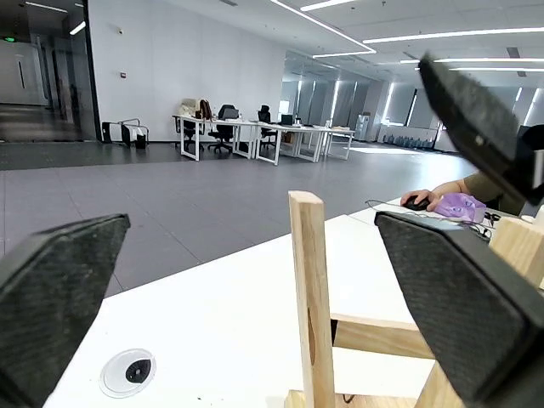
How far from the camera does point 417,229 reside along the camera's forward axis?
0.234 feet

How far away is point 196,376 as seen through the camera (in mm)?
306

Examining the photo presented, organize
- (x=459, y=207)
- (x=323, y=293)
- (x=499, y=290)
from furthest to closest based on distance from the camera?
(x=459, y=207) → (x=323, y=293) → (x=499, y=290)

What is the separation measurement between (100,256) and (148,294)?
1.304ft

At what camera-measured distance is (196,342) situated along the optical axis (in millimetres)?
352

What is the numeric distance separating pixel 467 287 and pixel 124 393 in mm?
347

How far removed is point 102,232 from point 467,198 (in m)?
1.055

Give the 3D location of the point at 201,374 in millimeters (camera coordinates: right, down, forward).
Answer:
(-82, 190, 309)

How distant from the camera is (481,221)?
83.6 cm

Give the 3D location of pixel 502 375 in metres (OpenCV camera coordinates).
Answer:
(0.042, 0.029, 0.046)

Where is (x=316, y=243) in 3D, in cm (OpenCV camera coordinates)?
(2.3, 1.4, 13.1)

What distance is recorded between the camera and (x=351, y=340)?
0.178 metres

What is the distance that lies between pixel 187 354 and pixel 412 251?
34.3 cm

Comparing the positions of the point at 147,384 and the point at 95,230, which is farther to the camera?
the point at 147,384

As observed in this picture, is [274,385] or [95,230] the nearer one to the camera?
[95,230]

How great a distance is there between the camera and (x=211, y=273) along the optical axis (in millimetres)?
502

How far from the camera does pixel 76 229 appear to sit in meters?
0.070

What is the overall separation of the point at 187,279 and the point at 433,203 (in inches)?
35.16

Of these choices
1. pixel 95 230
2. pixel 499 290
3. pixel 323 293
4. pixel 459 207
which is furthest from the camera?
pixel 459 207

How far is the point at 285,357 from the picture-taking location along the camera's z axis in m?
0.346

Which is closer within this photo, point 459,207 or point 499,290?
point 499,290

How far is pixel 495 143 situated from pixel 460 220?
89.6 centimetres

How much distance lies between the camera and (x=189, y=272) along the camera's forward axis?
498mm
